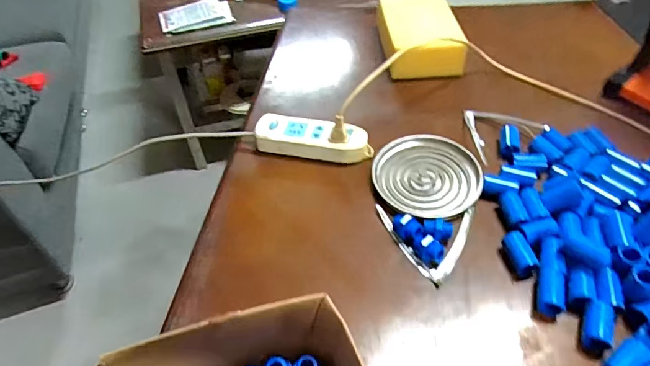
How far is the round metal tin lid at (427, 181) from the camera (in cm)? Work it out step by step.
Endpoints: (371, 175), (483, 175)
True size ≈ 15.4 cm
Size in pixels = 483 − 371 = 112 px
Focal length ≈ 430 px
Distance from the camera = focal length × true size ÷ size in pixels = 430 × 15.4 ÷ 112 = 59.1 cm
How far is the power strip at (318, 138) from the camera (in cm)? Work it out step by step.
Endpoints: (253, 131), (373, 149)
True size ≈ 18.0 cm
Size in pixels = √((373 − 253)² + (149 − 131)²) = 121 px
Distance from the camera = focal length × true size ÷ size in pixels = 430 × 18.0 ÷ 121 = 64.0 cm
